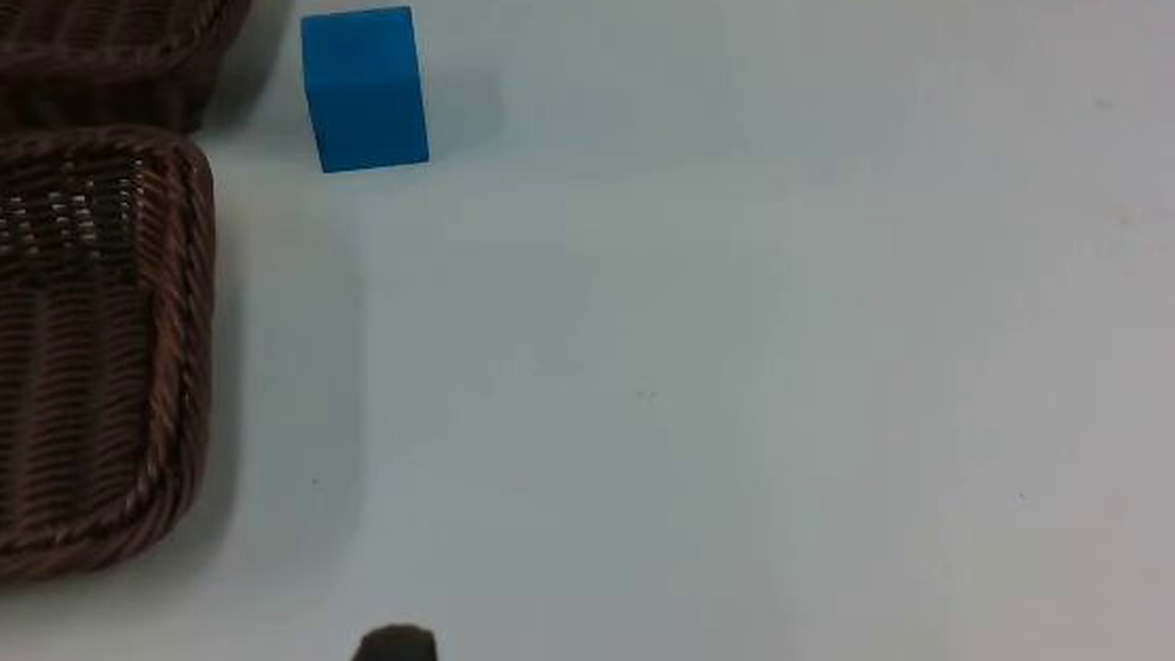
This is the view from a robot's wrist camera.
Edge to edge, how wide is the small blue cube?
Answer:
roughly 4.7 cm
